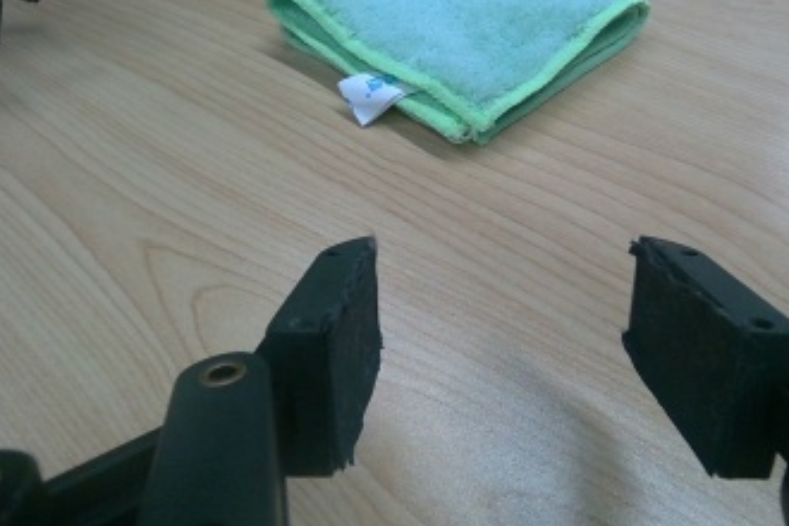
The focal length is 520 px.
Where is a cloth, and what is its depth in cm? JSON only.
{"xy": [469, 25], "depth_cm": 21.4}
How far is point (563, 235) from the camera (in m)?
0.162
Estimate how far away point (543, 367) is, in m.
0.133
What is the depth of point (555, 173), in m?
0.181
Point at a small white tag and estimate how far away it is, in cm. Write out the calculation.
Pixel: (367, 94)
Edge pixels: (353, 104), (394, 76)
Size in the image = √((394 − 353)² + (104 − 76)²) = 50 px
Real size ≈ 1.9 cm
Depth = focal length × real size / size in the image = 520 × 1.9 / 50 = 19.8 cm
